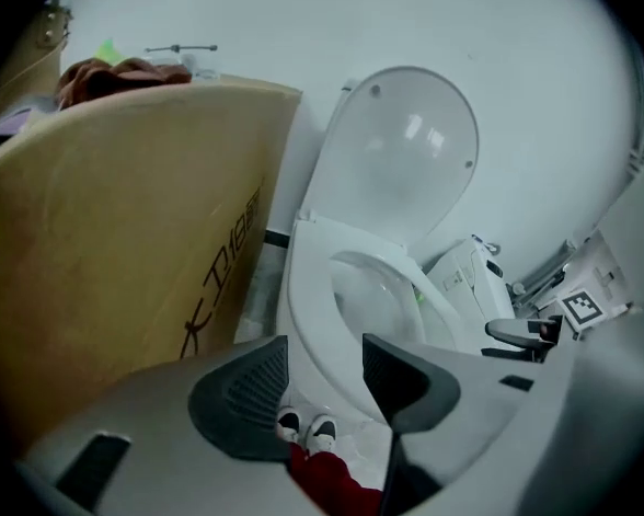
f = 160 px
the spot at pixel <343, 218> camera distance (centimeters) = 39.9
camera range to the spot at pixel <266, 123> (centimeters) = 21.7
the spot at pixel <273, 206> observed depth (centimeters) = 66.2
